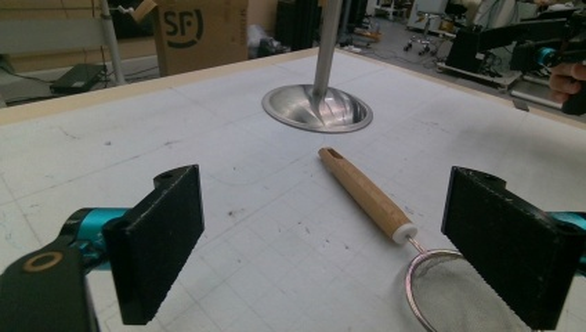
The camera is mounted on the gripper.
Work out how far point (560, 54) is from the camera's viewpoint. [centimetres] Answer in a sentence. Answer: In camera coordinates, point (560, 54) has a depth of 29.3 cm.
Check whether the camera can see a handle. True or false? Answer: true
